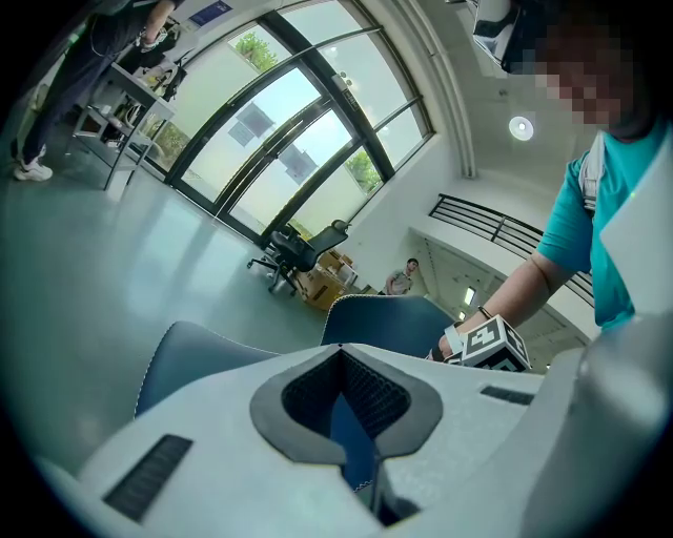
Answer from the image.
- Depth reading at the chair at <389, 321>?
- It's roughly 40 cm from the lens.
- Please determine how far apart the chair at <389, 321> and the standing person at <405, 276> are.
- Close to 231 cm.
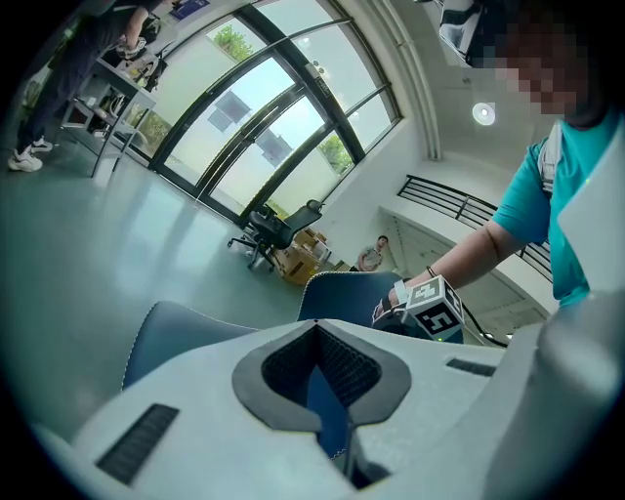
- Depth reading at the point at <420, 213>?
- It's roughly 276 cm from the lens.
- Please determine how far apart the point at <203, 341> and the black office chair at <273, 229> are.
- Close to 153 cm.
